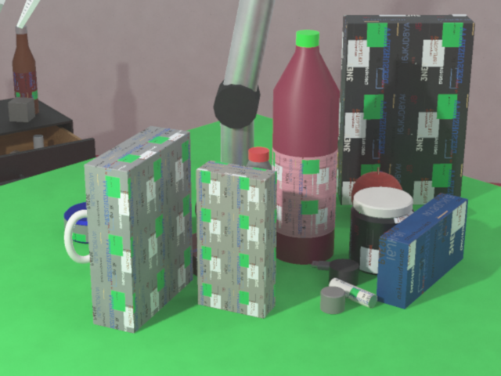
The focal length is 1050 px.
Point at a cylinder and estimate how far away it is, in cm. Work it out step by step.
Position in the image: (333, 300)
Endpoints: (332, 286), (332, 313)
Size in the image = 313 - 286 = 27 px
Actual size ≈ 3.5 cm
Distance from the camera = focal length * actual size / size in the image = 1050 * 3.5 / 27 = 136.1 cm
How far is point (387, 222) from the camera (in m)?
1.361
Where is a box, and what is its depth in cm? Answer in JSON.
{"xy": [405, 102], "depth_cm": 156.5}
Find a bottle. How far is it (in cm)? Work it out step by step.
Position in the image: (305, 154)
Endpoints: (301, 264), (308, 30)
Size in the image = sqrt((308 - 301)^2 + (264 - 30)^2) = 234 px
Actual size ≈ 31.6 cm
Distance from the camera = focal length * actual size / size in the image = 1050 * 31.6 / 234 = 141.8 cm
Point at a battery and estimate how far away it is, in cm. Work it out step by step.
Position in the image: (355, 293)
Endpoints: (329, 283), (376, 302)
Size in the image = sqrt((376 - 329)^2 + (302 - 283)^2) = 51 px
Actual size ≈ 6.7 cm
Distance from the camera = focal length * actual size / size in the image = 1050 * 6.7 / 51 = 137.9 cm
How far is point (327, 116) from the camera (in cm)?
135.8
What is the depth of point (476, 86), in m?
3.910
